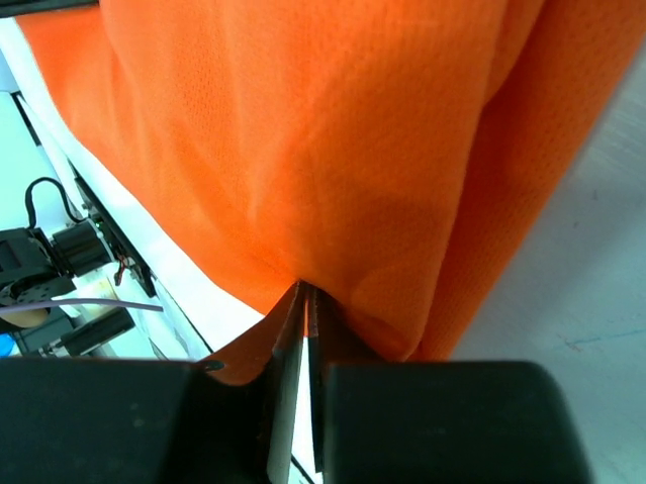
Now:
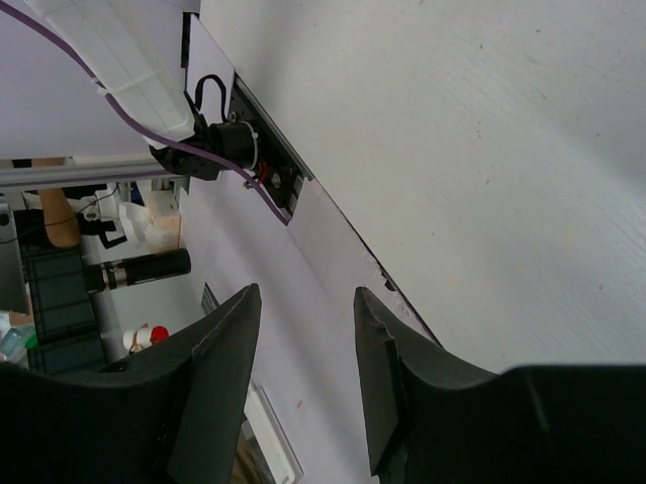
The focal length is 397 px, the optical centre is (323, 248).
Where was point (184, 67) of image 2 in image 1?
[40, 144]
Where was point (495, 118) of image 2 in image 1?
hidden
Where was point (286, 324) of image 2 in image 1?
hidden
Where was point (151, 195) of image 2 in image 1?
hidden
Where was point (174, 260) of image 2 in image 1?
[113, 320]
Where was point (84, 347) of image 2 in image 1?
hidden
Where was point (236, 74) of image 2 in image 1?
[70, 163]
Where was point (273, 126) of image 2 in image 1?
[114, 221]
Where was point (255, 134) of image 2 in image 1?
[100, 234]
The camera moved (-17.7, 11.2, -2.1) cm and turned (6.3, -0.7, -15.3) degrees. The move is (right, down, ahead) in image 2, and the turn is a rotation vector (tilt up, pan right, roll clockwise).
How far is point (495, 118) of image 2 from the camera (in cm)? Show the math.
Match in image 1: hidden, so can't triangulate
Depth ≈ 26.3 cm
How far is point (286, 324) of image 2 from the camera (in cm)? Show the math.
Match in image 1: hidden, so can't triangulate
Depth ≈ 60.2 cm
